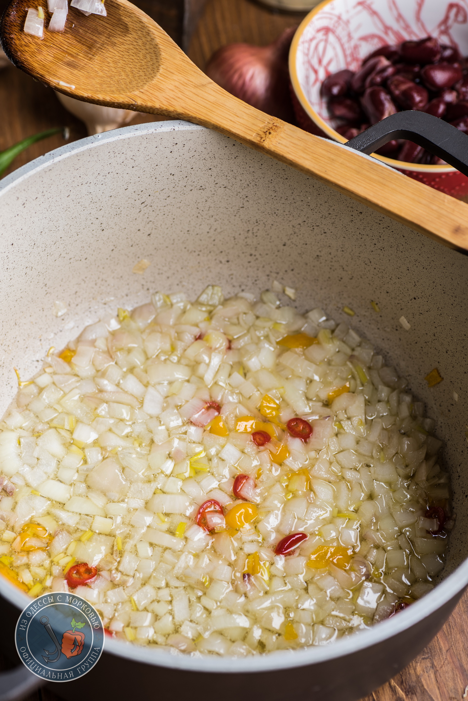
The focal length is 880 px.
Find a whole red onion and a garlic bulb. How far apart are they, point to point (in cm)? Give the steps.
Whole red onion: pixel (256, 74), depth ~ 59.6 cm
Garlic bulb: pixel (96, 114), depth ~ 56.4 cm
Gap in the image plane ~ 11.0 cm
Depth gap = 59.6 - 56.4 = 3.2 cm
Total distance = sqrt(gap in the image plane**2 + depth gap**2) = sqrt(11.0**2 + 3.2**2) = 11.5 cm
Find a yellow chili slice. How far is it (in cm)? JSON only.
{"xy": [330, 556], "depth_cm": 46.2}
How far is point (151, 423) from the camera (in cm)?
50.3
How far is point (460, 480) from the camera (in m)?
0.489
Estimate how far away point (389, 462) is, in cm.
49.7
